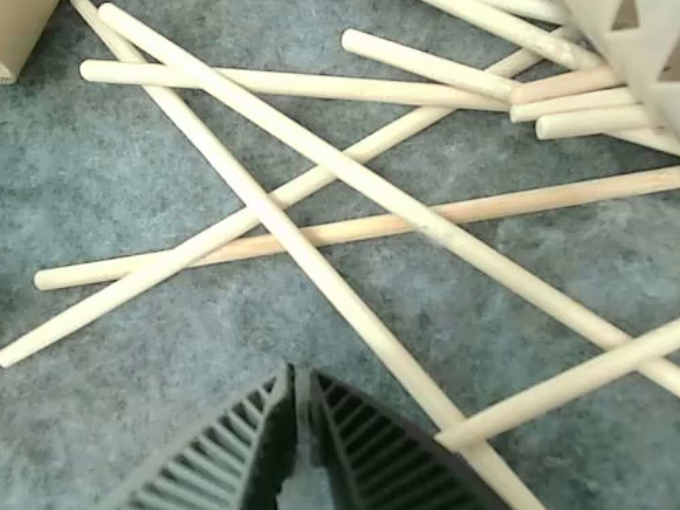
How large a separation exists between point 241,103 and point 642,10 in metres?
0.090

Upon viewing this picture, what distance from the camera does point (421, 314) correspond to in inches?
5.77

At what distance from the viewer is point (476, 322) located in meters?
0.144

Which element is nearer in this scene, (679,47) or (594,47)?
(679,47)

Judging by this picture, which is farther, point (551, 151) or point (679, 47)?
point (551, 151)

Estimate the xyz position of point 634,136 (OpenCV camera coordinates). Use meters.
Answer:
(0.067, -0.027, 0.140)

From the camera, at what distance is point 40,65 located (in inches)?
7.03

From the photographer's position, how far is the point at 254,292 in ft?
0.503

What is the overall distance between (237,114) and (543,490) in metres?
0.120

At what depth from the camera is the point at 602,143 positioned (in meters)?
0.149

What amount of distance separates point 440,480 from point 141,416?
8.6 centimetres

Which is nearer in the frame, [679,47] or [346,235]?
[679,47]

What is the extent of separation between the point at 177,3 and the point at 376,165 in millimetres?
75

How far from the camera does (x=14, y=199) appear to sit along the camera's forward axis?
0.170 m

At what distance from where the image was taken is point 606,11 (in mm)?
127

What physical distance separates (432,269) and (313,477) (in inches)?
2.20

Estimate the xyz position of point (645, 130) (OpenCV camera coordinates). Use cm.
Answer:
(6.8, -2.8, 13.9)

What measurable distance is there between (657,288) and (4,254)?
0.164 meters

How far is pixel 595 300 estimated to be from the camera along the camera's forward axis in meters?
0.141

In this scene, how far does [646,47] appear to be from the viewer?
0.120m

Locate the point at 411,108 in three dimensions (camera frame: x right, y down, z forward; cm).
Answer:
(1.9, -3.7, 16.0)
